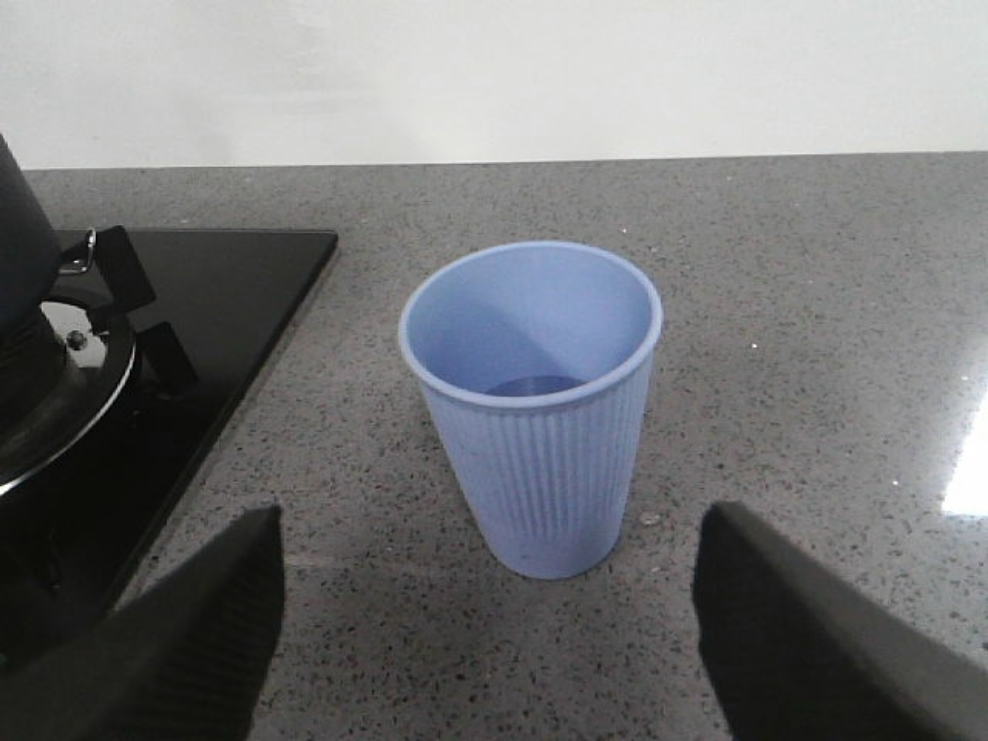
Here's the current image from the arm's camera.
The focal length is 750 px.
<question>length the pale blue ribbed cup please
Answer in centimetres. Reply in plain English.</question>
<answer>Along its longest axis, the pale blue ribbed cup measures 11.4 cm.</answer>
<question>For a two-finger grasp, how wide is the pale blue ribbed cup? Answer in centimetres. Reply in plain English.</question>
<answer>The pale blue ribbed cup is approximately 7.2 cm in width.</answer>
